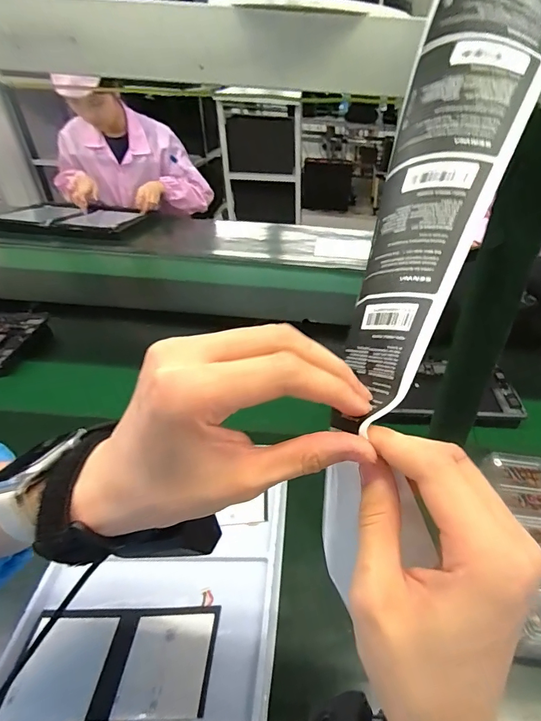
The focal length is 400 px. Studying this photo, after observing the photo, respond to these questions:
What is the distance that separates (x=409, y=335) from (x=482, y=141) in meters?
0.11

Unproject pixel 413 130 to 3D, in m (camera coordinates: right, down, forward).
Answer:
(0.088, -0.133, 0.243)

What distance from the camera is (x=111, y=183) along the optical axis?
5.565 ft

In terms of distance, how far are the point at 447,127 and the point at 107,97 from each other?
1486 mm

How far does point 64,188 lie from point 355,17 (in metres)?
1.60

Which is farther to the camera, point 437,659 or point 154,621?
point 154,621

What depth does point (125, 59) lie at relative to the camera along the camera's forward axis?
15.31 inches

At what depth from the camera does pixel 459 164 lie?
0.21m

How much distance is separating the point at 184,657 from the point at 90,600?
122mm

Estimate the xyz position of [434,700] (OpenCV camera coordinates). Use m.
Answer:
(0.061, 0.127, 0.129)

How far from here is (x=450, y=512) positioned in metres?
0.14

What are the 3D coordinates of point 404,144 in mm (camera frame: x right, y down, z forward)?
(83, -126, 245)

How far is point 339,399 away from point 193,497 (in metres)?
0.08

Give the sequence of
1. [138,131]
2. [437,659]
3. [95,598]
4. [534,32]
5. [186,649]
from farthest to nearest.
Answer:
[138,131] > [95,598] > [186,649] > [534,32] > [437,659]

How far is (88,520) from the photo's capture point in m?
0.20

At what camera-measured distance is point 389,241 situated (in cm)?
22.8

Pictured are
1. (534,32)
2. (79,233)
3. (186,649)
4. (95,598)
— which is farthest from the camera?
(79,233)

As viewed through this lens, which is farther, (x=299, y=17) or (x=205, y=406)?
(x=299, y=17)

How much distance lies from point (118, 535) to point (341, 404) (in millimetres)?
130

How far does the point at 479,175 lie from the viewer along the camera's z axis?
0.20 meters

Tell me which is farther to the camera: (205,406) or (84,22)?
(84,22)

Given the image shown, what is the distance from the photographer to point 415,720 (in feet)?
0.43

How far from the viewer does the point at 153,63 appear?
384 millimetres
